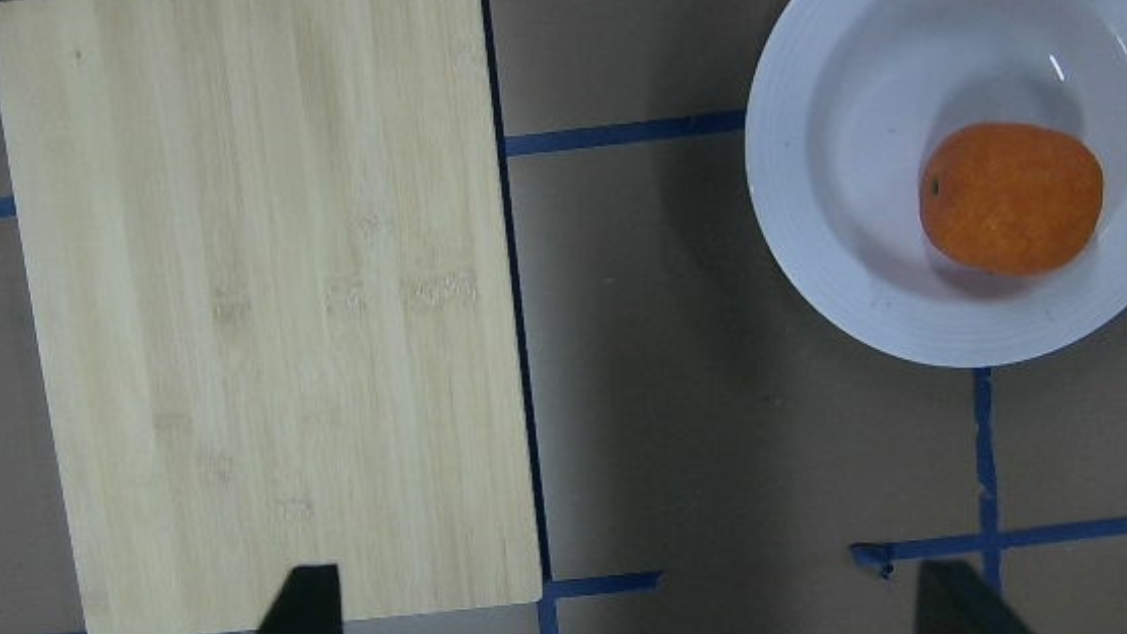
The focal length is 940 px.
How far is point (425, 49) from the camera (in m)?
0.465
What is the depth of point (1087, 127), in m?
0.467
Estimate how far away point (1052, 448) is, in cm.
50.0
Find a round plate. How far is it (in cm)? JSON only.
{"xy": [969, 11], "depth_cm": 45.8}
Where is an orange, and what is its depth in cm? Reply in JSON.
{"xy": [1010, 189], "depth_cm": 41.5}
